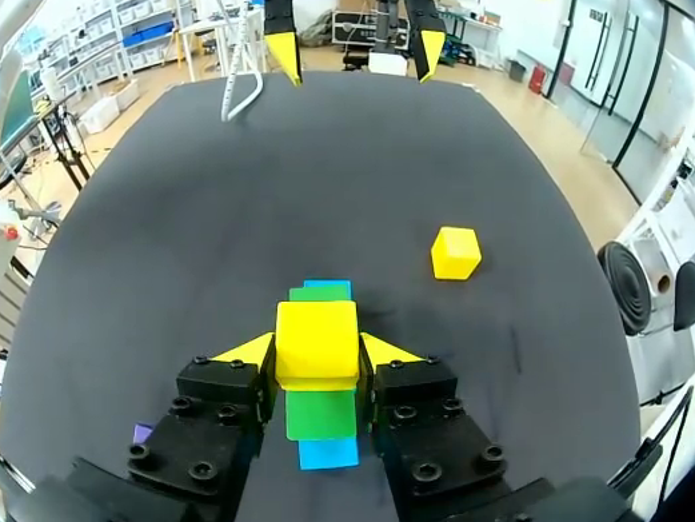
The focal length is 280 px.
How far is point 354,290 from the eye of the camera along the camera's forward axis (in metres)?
0.212

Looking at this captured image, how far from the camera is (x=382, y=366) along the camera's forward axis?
83 millimetres

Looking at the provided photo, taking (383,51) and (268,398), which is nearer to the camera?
(268,398)

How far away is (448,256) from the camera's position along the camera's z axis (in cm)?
20.3

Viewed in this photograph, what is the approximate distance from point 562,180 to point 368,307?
2.295 meters

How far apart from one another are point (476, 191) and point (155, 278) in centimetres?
33.4

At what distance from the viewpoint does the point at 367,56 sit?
2.319 m

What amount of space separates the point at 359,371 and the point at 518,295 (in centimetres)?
18.6

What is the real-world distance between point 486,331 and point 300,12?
4194mm

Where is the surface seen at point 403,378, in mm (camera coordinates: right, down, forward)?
(16, 34, 76)

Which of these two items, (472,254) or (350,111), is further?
(350,111)

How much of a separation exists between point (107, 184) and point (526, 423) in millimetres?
507

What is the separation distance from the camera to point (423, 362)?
0.084 m

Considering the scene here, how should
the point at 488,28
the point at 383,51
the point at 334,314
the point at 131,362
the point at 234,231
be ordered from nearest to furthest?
1. the point at 334,314
2. the point at 131,362
3. the point at 234,231
4. the point at 383,51
5. the point at 488,28

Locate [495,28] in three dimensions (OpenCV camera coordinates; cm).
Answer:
(238.3, -342.6, 274.5)

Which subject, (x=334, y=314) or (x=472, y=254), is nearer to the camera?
(x=334, y=314)

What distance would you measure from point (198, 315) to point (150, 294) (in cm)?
5.2

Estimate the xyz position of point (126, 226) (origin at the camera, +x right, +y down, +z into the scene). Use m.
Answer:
(-0.229, -0.031, 0.226)

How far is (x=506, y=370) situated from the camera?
17.9 centimetres

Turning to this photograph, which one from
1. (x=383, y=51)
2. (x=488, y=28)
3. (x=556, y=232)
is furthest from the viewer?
(x=488, y=28)

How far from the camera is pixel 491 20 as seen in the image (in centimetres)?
270.1

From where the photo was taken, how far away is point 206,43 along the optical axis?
2.467 meters

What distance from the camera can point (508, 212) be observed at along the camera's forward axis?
273 mm
